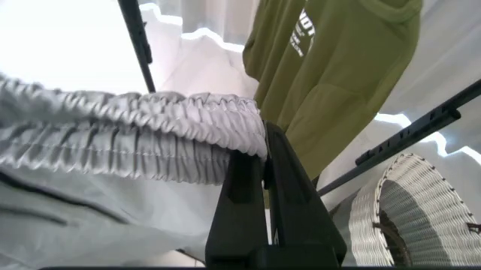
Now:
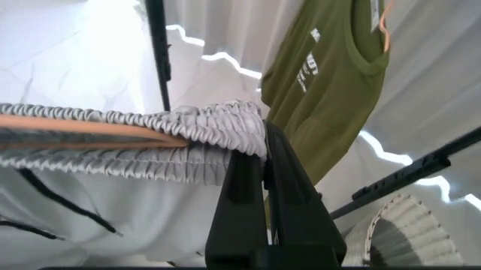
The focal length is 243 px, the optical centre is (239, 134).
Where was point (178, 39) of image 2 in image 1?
[154, 20]
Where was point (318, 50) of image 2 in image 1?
[311, 6]
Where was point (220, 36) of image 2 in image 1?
[198, 10]
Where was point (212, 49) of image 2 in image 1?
[191, 26]
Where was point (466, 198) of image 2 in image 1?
[462, 150]
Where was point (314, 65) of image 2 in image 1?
[309, 24]
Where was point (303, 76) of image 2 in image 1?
[297, 39]
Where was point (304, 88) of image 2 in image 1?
[300, 52]
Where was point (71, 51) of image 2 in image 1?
[40, 45]
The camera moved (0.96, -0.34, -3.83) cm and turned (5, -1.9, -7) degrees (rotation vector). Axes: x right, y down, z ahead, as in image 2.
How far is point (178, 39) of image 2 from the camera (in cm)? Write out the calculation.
Match in image 1: (154, 20)
Lens distortion: small
Without the rotation = (154, 20) rotated by (-5, 1.9, 7) degrees = (178, 37)
Parallax in y = 37 - 39 = -2 px, too small to triangulate
Depth ≈ 157.5 cm
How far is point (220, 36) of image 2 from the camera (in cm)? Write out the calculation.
Match in image 1: (198, 10)
Lens distortion: small
Without the rotation = (198, 10) rotated by (-5, 1.9, 7) degrees = (221, 33)
Parallax in y = 33 - 36 = -3 px, too small to triangulate
Depth ≈ 143.0 cm
